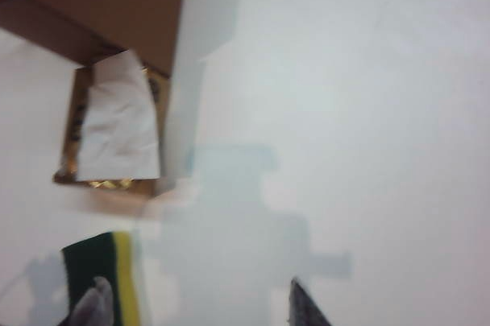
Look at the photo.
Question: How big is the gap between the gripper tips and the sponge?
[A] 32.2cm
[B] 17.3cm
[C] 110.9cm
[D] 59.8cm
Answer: [A]

